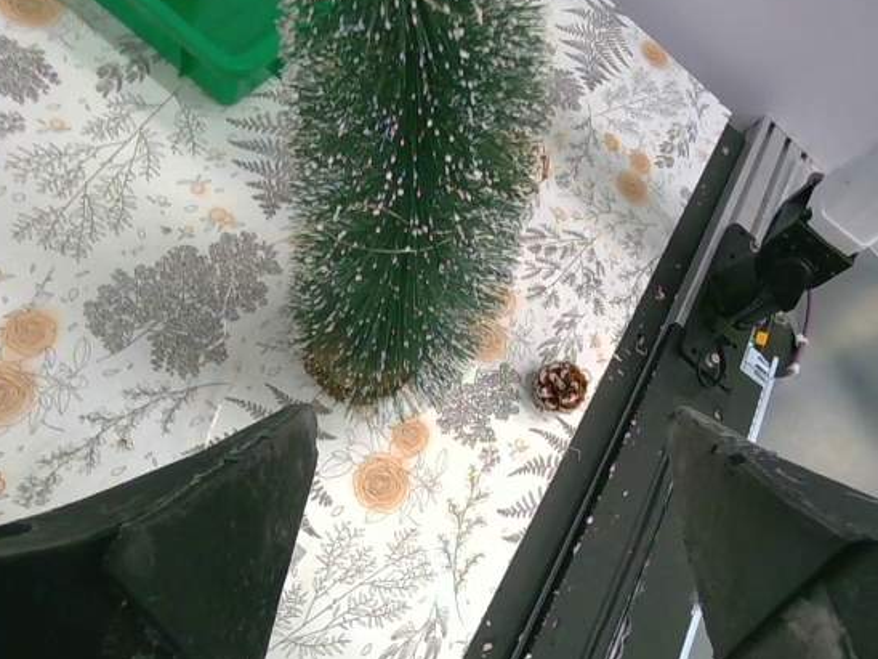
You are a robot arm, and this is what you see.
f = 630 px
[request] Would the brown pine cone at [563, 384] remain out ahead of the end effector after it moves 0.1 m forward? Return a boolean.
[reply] true
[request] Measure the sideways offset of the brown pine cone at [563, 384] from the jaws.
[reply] right 0.05 m
